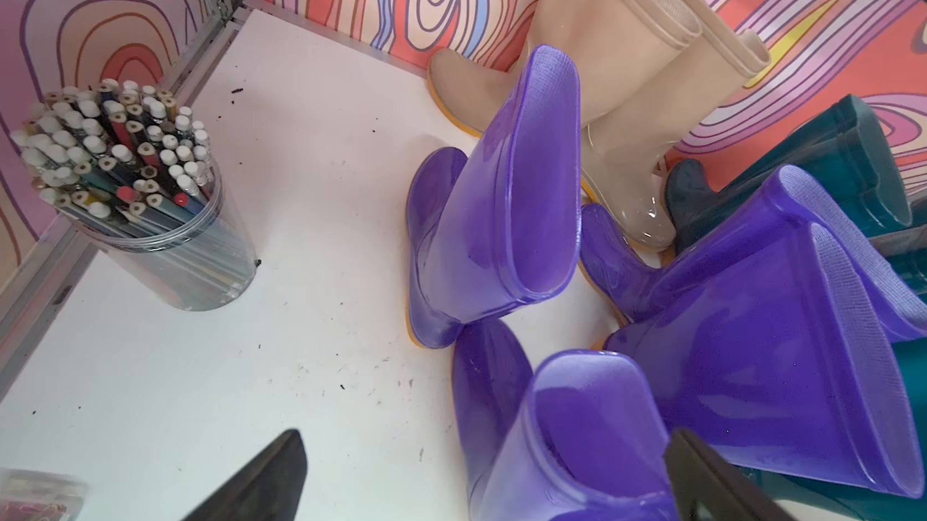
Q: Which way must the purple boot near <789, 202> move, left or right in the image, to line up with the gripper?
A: Left.
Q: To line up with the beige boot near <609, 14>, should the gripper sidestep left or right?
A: Right.
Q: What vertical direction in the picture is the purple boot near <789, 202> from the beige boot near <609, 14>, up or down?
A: Down.
